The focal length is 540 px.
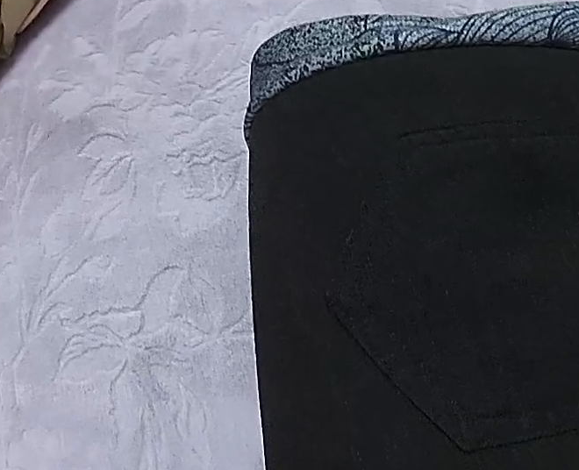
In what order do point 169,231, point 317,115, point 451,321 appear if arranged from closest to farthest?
point 451,321, point 317,115, point 169,231

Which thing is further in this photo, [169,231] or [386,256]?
[169,231]

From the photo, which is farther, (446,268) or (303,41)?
(303,41)

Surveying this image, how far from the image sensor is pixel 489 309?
147 mm

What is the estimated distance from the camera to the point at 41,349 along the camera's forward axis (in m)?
0.247

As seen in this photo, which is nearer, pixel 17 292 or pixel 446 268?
pixel 446 268

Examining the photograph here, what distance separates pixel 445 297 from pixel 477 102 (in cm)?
7.3

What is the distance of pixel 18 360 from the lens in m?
0.248

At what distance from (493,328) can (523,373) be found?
16mm

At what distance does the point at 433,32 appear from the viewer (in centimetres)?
19.2

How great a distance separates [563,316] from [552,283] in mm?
11

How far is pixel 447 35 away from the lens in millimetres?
190

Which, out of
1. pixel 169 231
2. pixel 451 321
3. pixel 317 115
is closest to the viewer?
pixel 451 321

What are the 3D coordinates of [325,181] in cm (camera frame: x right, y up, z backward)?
(1.2, 1.8, -17.8)

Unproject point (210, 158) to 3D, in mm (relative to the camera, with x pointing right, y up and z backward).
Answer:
(-39, 38, -260)

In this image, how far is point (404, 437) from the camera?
136 mm

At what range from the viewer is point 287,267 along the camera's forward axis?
0.170 meters

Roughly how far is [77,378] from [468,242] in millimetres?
184

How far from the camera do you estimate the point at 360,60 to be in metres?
0.196

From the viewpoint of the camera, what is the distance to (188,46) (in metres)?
0.296

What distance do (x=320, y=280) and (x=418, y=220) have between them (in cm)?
3.5

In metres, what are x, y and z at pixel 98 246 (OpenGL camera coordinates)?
(-0.095, -0.003, -0.258)

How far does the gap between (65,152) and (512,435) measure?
0.267 meters
